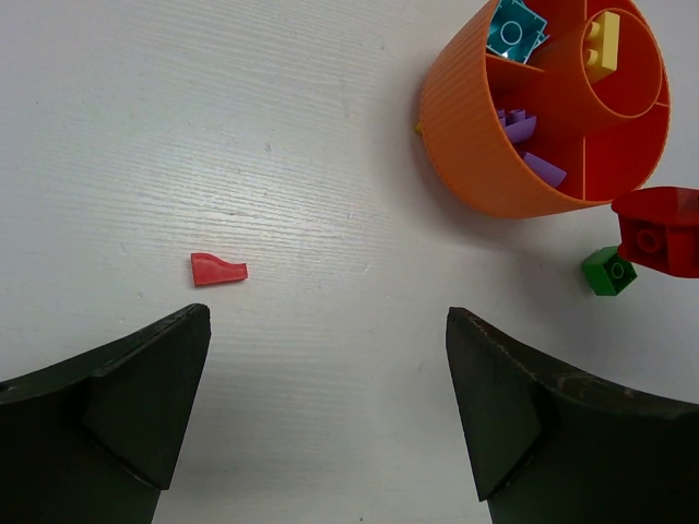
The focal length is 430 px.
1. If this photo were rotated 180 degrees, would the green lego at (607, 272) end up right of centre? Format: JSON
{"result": "no"}
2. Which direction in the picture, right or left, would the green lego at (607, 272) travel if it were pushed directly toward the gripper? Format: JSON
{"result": "left"}
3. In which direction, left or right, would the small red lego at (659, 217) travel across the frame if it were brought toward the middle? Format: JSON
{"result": "left"}
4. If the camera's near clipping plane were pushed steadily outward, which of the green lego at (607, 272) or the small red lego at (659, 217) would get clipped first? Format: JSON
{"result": "the small red lego"}
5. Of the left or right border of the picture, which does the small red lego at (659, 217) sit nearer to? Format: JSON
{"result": "right"}
